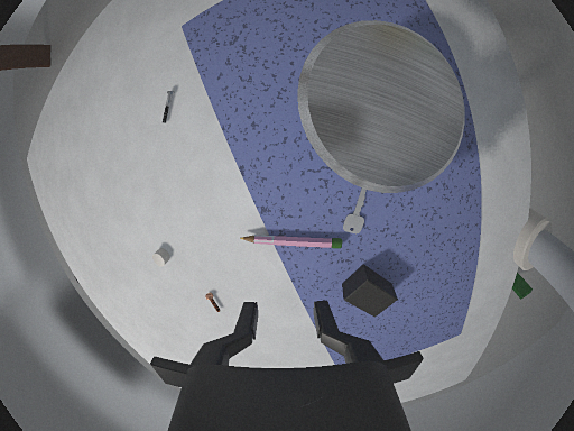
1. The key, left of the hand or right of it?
right
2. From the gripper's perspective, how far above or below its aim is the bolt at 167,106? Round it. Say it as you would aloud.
up by fifteen centimetres
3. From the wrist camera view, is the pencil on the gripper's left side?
no
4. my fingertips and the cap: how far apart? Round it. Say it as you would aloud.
twenty centimetres
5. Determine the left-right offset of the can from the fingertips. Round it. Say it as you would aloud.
right by three centimetres
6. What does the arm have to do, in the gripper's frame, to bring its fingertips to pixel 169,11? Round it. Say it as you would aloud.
left by thirteen centimetres, up by twenty-eight centimetres, forward by nine centimetres
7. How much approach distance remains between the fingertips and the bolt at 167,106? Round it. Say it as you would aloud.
ten centimetres
